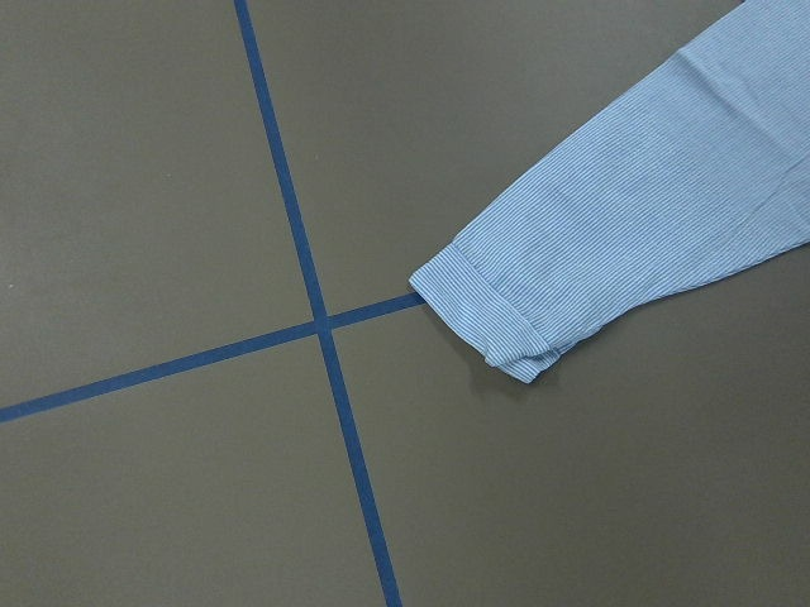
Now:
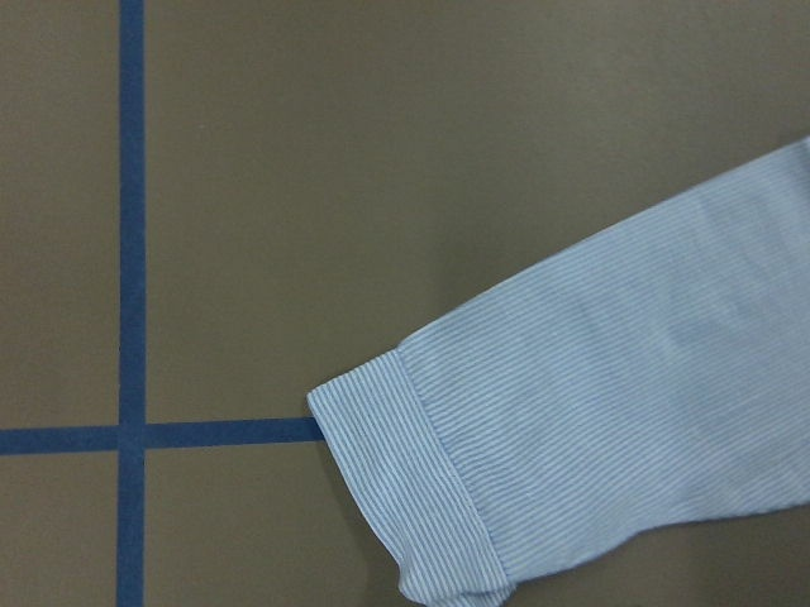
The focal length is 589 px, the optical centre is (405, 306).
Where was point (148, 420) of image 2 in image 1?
[328, 314]
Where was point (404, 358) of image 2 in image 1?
[457, 246]
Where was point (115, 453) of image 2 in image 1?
[316, 335]
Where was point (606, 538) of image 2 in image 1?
[610, 317]
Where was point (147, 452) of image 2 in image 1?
[332, 331]
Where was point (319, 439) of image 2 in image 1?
[422, 303]
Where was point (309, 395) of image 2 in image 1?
[409, 279]
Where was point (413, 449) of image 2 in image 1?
[476, 293]
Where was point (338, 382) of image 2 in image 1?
[424, 268]
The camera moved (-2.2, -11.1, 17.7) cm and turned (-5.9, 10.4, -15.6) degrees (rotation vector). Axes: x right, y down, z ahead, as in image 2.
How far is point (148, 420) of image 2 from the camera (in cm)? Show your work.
Same point in image 1: (328, 314)
Lens distortion: small
Without the rotation = (328, 314) rotated by (5.9, -10.4, 15.6) degrees = (225, 216)
Parallax in y = 216 - 420 = -204 px
Pixels from centre = 216 - 306 = -90 px
Depth = (focal length · move down - pixels from centre · move ahead) / parallax = (589 · (-11.1) - (-90) · 17.7) / (-204) = (-6537.9 - (-1593)) / (-204) = -4944.9 / (-204) = 24.2 cm
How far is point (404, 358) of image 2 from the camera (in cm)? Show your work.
Same point in image 1: (457, 246)
Lens distortion: small
Without the rotation = (457, 246) rotated by (5.9, -10.4, 15.6) degrees = (374, 187)
Parallax in y = 187 - 358 = -171 px
Pixels from centre = 187 - 306 = -119 px
Depth = (focal length · move down - pixels from centre · move ahead) / parallax = (589 · (-11.1) - (-119) · 17.7) / (-171) = (-6537.9 - (-2106.3)) / (-171) = -4431.6 / (-171) = 25.9 cm
